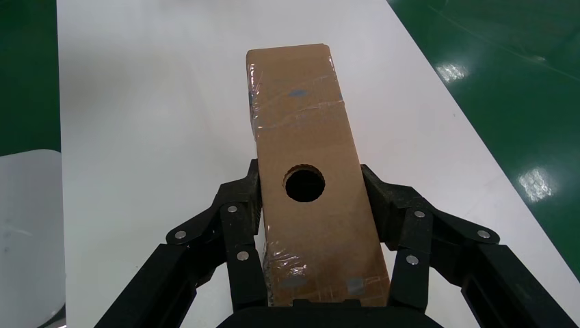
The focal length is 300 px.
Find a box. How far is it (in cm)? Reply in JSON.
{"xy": [317, 239], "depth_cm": 13.2}
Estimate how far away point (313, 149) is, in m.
0.150
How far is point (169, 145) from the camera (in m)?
0.411
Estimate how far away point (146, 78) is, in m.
0.457
